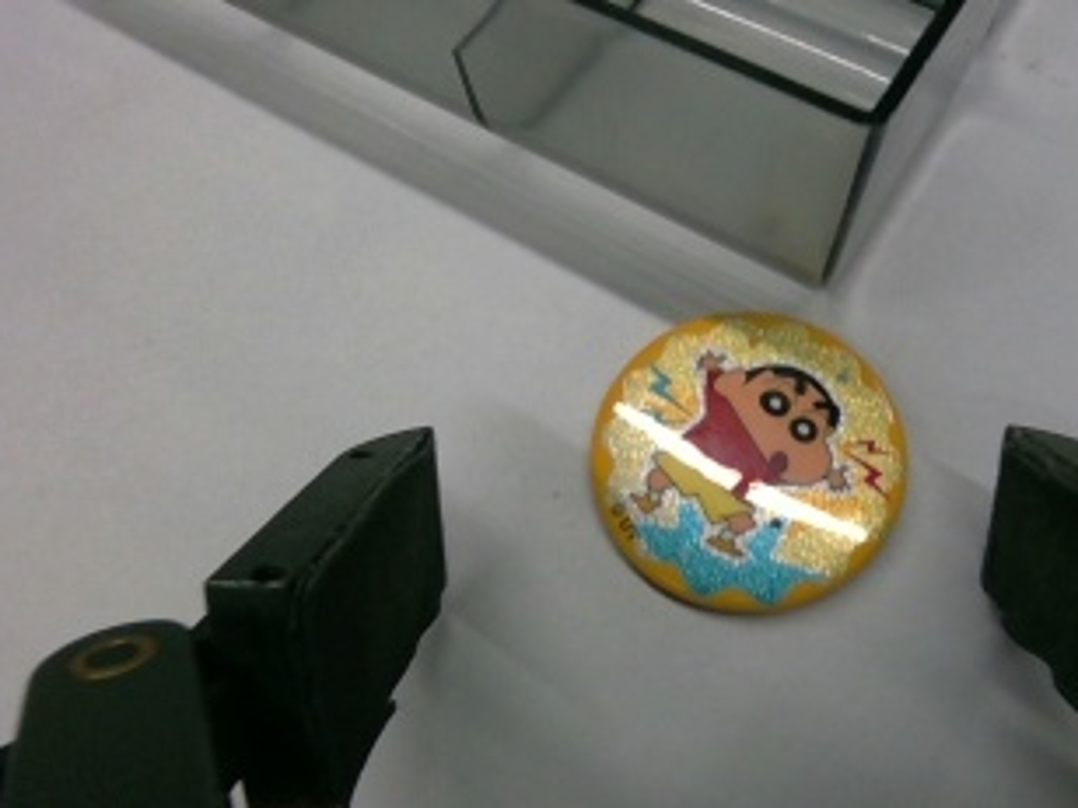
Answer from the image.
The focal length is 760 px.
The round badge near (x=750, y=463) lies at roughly 11 cm from the camera.
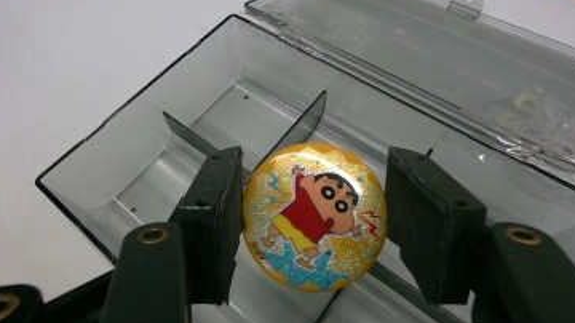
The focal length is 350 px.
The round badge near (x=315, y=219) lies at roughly 9 cm from the camera.
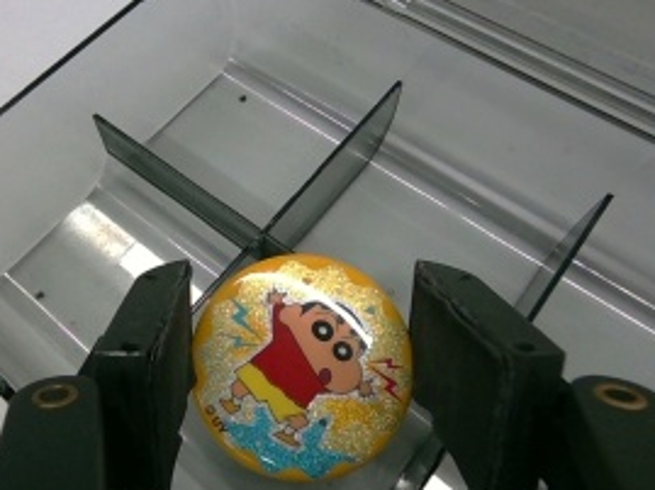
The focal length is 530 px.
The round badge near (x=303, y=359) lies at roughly 9 cm from the camera.
